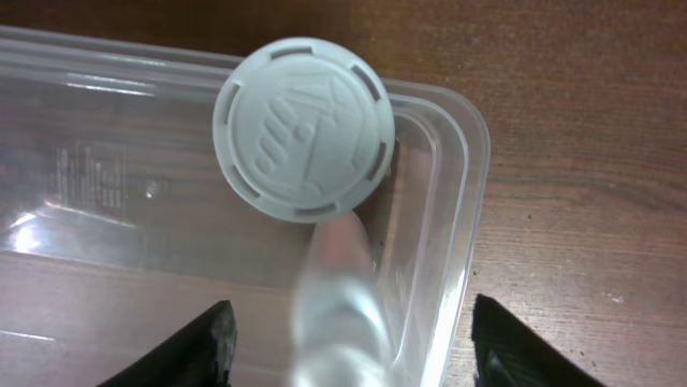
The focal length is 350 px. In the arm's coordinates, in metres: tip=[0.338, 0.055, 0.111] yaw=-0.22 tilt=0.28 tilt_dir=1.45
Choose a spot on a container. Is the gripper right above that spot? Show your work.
Container: at (136, 242)
Spot straight below the gripper: (341, 290)
Offset right in the image: about -0.134 m
Offset up in the image: about -0.018 m, ignoring height (the point only appears above the landing spot because of the viewpoint)
Image right, in the arm's axes = (cos(yaw), sin(yaw)) = (cos(-0.22), sin(-0.22)) = (0.976, -0.218)
Image up, in the arm's axes = (-sin(yaw), cos(yaw)) = (0.218, 0.976)
Move = offset right * image right + offset up * image up = -0.134 * (0.976, -0.218) + (-0.018) * (0.218, 0.976) = (-0.135, 0.012) m
New position = tip + move = (0.338, 0.055) + (-0.135, 0.012) = (0.203, 0.067) m
Length of the move = sqrt((-0.135)^2 + 0.012^2) = 0.136 m
Lined up (within 0.02 m)? 0.136 >= 0.02, so no
